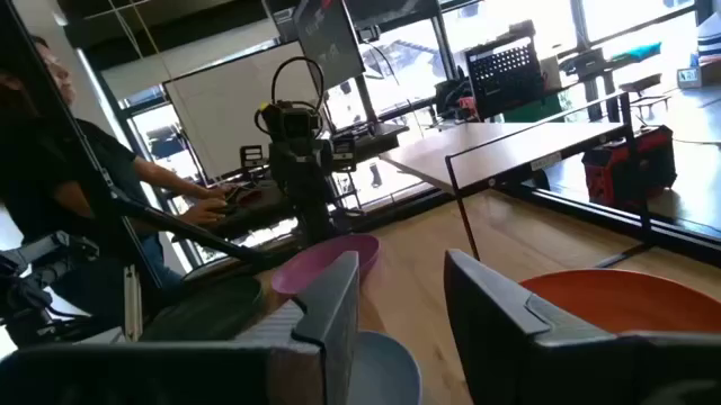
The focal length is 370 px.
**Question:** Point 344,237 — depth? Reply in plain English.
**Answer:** Point 344,237 has a depth from the camera of 0.7 m.

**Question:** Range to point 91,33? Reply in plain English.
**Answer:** Relative to the camera, point 91,33 sits at a depth of 2.8 m.

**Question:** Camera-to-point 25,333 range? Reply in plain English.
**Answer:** Point 25,333 appears at a camera distance of 0.7 m.

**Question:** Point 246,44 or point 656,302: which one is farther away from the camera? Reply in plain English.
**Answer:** Of the pair point 246,44 and point 656,302, the one farther out is point 246,44.

